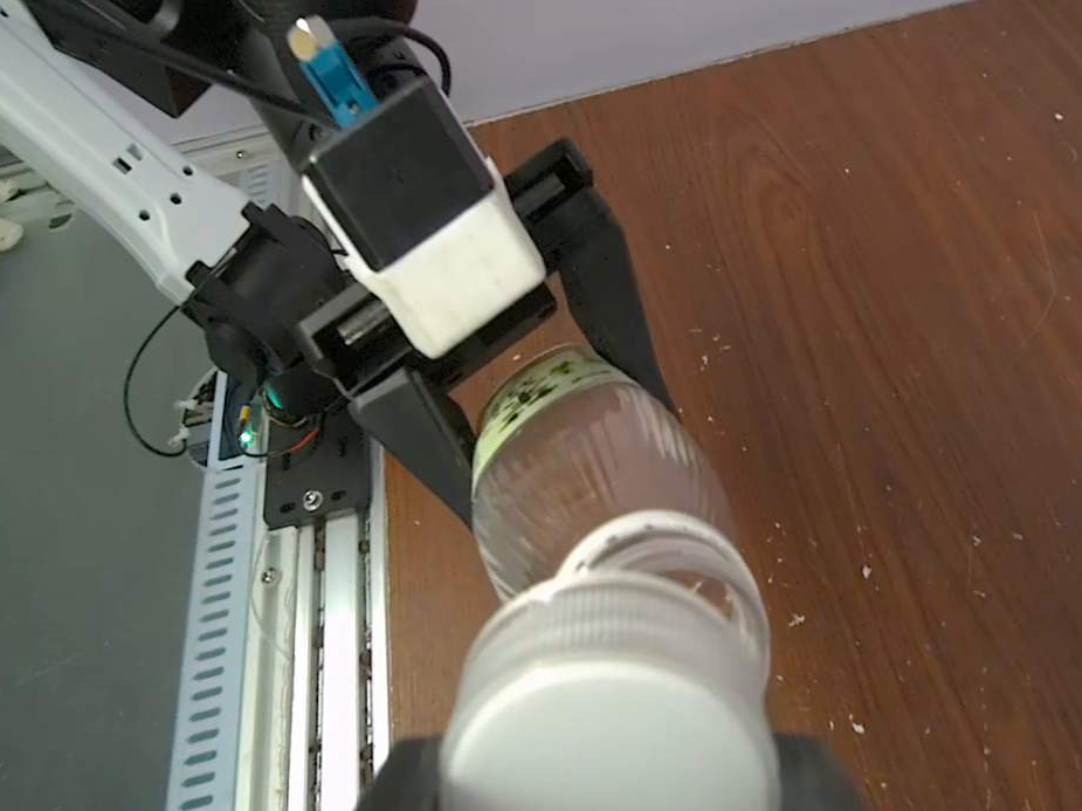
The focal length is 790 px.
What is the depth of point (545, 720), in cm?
8.5
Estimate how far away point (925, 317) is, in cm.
55.6
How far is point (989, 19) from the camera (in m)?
0.737
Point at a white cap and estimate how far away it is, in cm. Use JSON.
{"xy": [608, 750], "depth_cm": 8.5}
